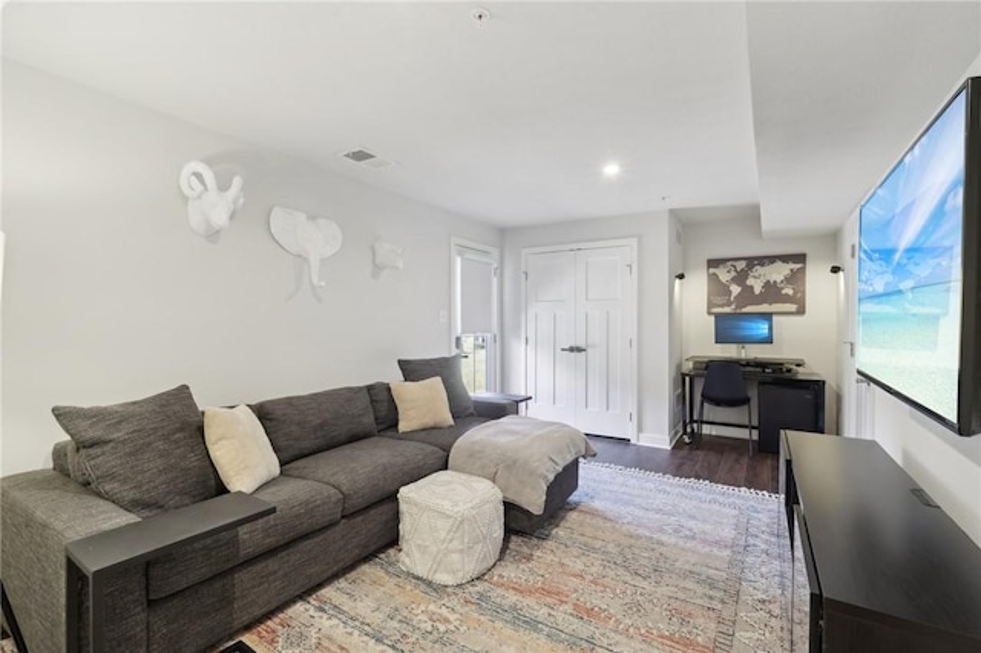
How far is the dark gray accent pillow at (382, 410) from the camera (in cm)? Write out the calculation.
Endpoints: (377, 382), (389, 429)
Physical size: about 36.4 cm
Apparent size = sqrt((389 - 377)^2 + (429 - 382)^2) = 49 px
Focal length: about 450 px
Depth = focal length * physical size / apparent size = 450 * 36.4 / 49 = 334.3 cm
